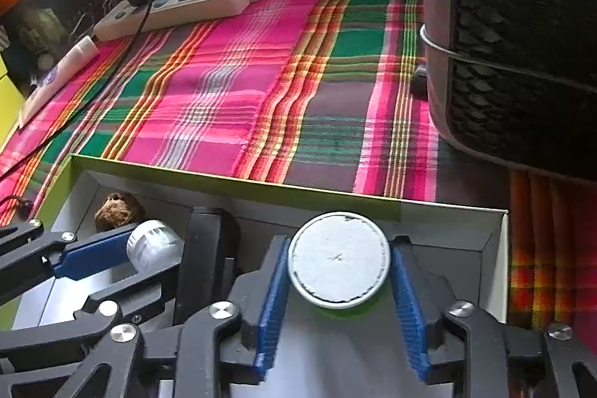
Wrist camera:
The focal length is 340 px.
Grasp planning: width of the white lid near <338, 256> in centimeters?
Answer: 3.4 cm.
